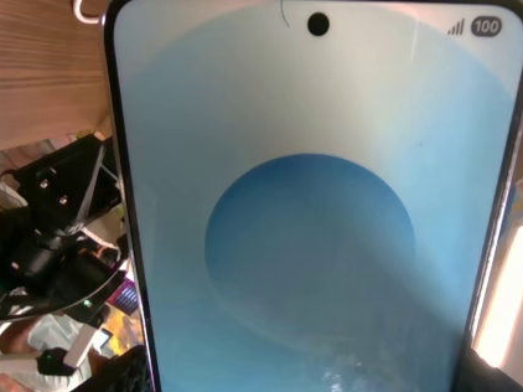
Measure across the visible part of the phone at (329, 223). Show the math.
Real size ≈ 6.9 cm
Edges: (128, 223), (498, 223)
Size in pixels = 498 - 128 = 370 px
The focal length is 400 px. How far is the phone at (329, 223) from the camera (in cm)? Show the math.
Distance = focal length * real size / size in pixels = 400 * 6.9 / 370 = 7.5 cm
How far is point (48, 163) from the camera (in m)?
0.344
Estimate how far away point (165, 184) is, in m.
0.072
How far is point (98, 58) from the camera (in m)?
0.672
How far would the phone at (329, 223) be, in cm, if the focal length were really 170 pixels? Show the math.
Distance = focal length * real size / size in pixels = 170 * 6.9 / 370 = 3.2 cm
